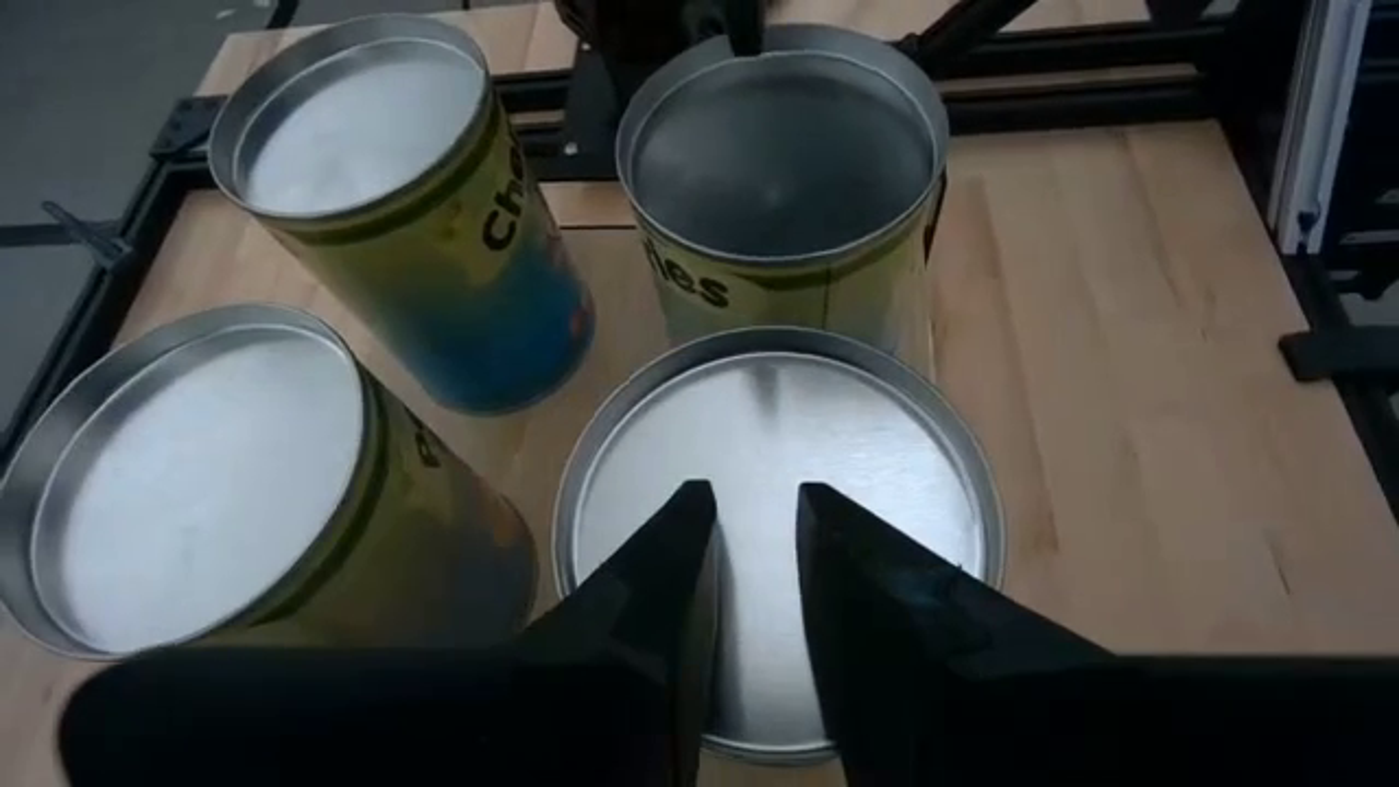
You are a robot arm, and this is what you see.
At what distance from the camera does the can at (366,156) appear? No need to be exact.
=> Close to 6 in.
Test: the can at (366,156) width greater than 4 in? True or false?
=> false
